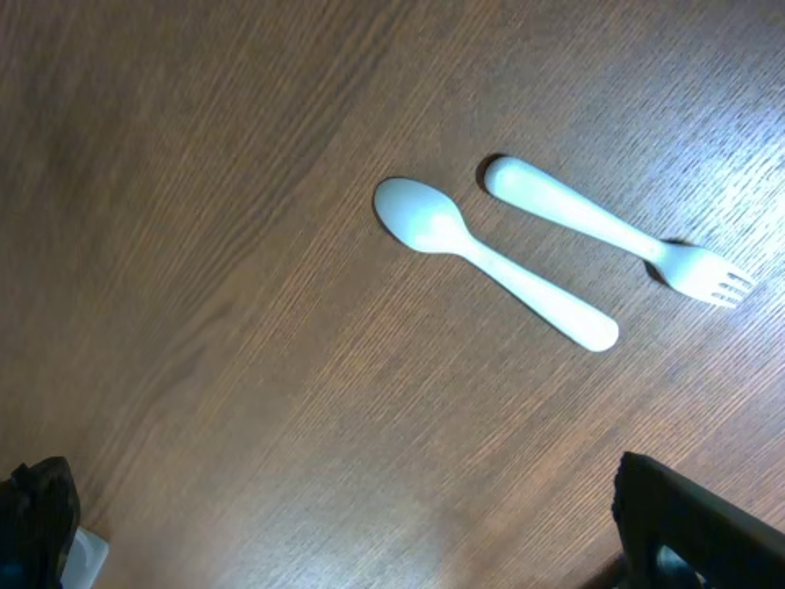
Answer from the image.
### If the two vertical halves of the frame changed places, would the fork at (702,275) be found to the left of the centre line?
yes

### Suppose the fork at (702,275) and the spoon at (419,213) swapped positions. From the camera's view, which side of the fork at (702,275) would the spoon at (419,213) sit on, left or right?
right

